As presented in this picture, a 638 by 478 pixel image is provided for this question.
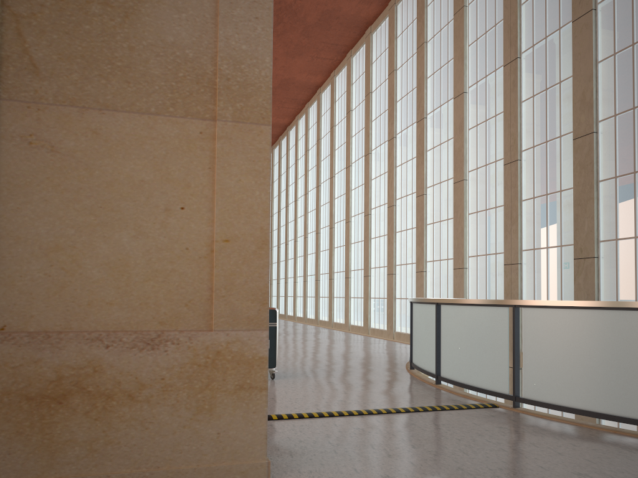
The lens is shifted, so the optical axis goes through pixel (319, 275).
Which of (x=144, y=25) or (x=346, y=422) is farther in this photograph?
(x=346, y=422)

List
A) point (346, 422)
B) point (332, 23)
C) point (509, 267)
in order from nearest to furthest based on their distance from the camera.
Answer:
point (346, 422), point (509, 267), point (332, 23)

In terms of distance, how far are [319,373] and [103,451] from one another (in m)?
8.11

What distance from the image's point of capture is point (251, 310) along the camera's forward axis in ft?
17.9

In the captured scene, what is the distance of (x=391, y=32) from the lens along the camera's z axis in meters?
28.8

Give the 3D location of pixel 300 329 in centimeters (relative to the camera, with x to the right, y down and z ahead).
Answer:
(-98, 289, 2928)

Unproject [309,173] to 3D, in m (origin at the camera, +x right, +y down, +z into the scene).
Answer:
(-0.72, -8.05, 43.82)

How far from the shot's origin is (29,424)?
4.85 m

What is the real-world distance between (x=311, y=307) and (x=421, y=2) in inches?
918

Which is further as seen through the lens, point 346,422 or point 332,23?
point 332,23

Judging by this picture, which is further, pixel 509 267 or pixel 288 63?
pixel 288 63

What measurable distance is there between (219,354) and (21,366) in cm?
172

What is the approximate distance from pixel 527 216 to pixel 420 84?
404 inches

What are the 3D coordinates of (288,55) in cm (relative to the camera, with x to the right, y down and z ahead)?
(-195, -1423, 3562)

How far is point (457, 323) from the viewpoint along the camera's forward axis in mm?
10466

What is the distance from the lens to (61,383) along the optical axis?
4940 mm

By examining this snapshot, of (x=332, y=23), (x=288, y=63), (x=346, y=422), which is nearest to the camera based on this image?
(x=346, y=422)

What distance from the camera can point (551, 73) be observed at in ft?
56.8

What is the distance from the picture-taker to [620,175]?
48.1 ft

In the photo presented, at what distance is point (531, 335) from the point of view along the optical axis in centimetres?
867

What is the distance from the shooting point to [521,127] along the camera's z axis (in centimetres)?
1861

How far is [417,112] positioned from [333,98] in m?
13.5

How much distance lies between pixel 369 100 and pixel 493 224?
47.4ft
